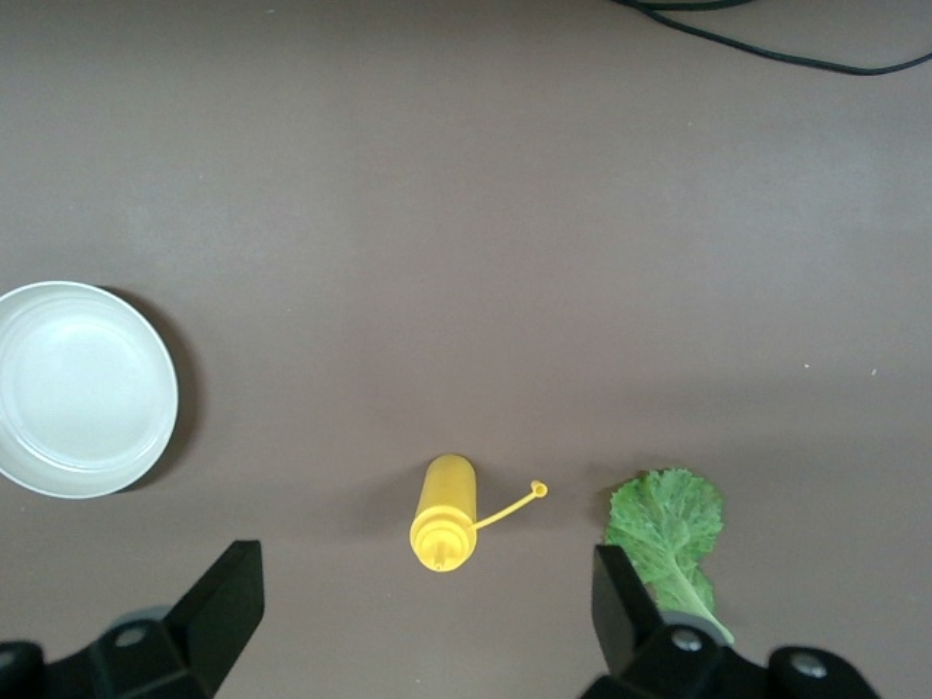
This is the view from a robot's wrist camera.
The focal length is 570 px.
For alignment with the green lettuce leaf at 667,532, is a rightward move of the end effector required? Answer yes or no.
Yes
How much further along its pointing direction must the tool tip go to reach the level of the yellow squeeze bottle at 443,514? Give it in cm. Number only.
22.7
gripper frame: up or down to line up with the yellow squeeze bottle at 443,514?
down
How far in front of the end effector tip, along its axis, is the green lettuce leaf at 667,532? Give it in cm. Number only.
34.1
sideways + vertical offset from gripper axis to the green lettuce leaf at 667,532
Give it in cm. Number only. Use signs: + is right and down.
19.8, 14.8
